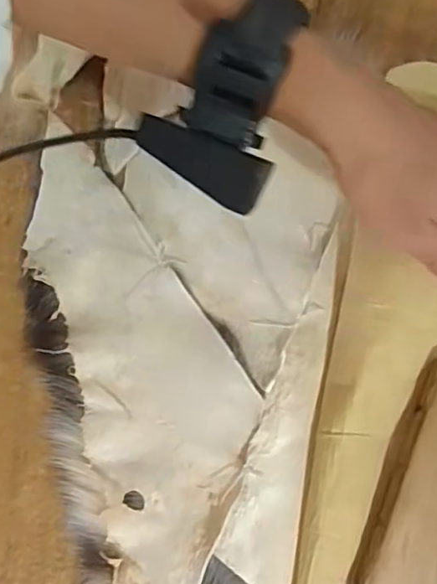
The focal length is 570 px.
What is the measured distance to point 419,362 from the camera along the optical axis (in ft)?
1.099

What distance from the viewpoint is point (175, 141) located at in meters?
0.294

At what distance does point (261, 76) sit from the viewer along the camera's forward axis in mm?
252

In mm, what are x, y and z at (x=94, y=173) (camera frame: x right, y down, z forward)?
(-80, -74, 359)

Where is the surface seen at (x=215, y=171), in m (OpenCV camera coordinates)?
(-0.003, -0.059, 0.293)

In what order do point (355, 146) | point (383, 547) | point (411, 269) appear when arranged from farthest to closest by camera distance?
point (411, 269)
point (383, 547)
point (355, 146)

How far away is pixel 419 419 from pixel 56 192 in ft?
0.826

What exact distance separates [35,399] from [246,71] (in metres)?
0.207

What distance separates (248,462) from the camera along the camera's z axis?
31.3 centimetres

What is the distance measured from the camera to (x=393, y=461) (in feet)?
1.035

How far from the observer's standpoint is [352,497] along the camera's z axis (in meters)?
0.305

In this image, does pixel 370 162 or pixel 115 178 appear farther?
pixel 115 178

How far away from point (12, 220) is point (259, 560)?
249mm

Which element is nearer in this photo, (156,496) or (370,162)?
(370,162)

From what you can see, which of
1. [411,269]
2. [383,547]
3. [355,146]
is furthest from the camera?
[411,269]

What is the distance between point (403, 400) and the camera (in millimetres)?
329

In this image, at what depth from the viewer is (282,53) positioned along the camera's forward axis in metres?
0.248

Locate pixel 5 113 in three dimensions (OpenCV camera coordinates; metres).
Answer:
(-0.135, -0.111, 0.354)

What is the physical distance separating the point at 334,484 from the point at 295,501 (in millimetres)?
26

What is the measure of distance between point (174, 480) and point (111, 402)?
0.185ft

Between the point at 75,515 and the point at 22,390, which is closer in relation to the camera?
the point at 75,515

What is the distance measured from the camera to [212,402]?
1.052 ft

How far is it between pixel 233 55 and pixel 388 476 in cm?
22.6
